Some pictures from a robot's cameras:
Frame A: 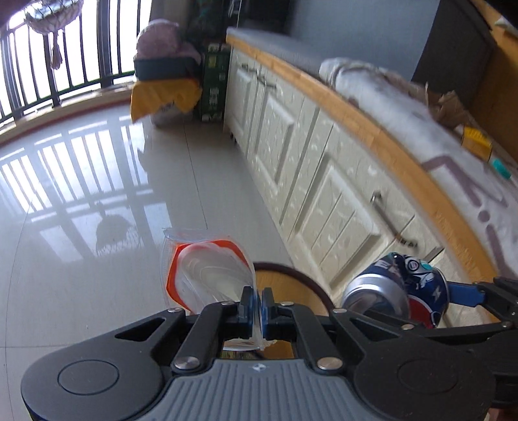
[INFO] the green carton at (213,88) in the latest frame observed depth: 103.4 cm
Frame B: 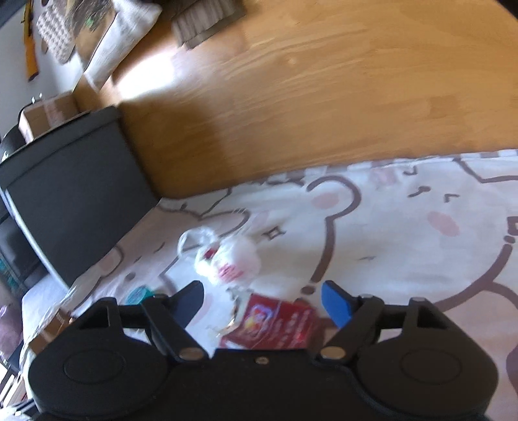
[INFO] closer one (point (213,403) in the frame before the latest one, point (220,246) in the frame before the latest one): Point (213,403) in the frame before the latest one
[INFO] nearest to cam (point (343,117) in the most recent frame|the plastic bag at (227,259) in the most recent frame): The plastic bag at (227,259) in the most recent frame
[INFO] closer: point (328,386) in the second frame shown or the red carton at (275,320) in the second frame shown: Point (328,386) in the second frame shown
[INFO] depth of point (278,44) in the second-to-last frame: 49.3 cm
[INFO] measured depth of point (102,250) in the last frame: 47.7 cm
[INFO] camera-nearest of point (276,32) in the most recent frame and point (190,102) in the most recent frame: Point (276,32) in the most recent frame
